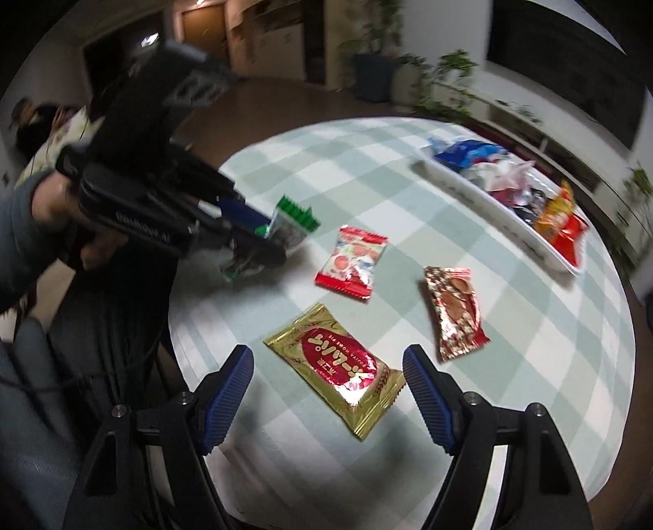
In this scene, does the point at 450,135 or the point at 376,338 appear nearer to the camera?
the point at 376,338

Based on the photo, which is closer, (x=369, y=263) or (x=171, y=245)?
(x=171, y=245)

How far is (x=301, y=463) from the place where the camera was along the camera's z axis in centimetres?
12.0

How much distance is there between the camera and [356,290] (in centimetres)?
19.0

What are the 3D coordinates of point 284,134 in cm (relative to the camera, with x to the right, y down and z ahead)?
(-7.4, -25.6, 37.6)

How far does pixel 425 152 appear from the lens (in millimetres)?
304

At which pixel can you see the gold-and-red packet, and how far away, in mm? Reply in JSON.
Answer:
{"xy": [339, 367], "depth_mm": 151}

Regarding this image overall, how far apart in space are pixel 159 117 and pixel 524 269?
0.339m

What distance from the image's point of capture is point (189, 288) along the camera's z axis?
0.193 meters

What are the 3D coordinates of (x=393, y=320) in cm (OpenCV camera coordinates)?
(4.9, 2.9, 17.9)

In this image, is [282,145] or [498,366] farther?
[282,145]

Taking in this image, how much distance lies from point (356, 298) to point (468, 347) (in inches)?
3.69

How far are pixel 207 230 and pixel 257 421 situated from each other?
0.120 m

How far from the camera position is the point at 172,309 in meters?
0.182

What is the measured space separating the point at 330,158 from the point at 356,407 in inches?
11.99

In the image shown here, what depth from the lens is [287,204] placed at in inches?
6.56

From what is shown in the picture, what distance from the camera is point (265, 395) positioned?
0.146 meters

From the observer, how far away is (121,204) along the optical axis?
0.288 feet
